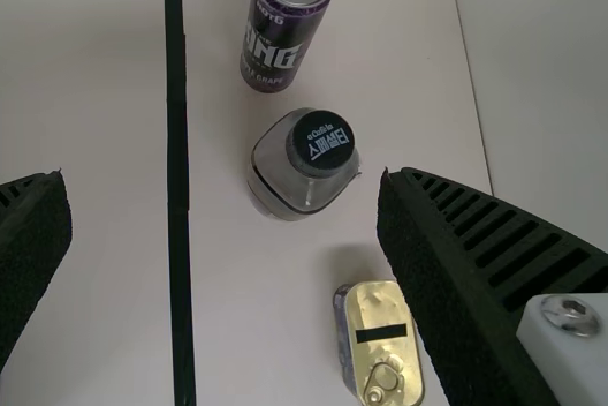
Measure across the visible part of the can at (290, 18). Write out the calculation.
Physical span ~ 5.5 cm
Endpoints: (248, 11), (320, 24)
Apparent span = sqrt((320 - 248)**2 + (24 - 11)**2) = 73 px
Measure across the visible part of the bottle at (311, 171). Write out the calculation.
Physical span ~ 6.4 cm
Endpoints: (272, 126), (334, 197)
Apparent span = sqrt((334 - 272)**2 + (197 - 126)**2) = 94 px
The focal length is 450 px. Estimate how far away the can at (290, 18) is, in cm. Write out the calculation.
Distance from the camera = focal length * physical span / apparent span = 450 * 5.5 / 73 = 33.9 cm
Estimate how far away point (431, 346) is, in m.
0.084
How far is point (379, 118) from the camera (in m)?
0.459
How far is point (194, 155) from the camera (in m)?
0.429
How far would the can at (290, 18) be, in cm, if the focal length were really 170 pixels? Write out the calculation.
Distance from the camera = focal length * physical span / apparent span = 170 * 5.5 / 73 = 12.8 cm
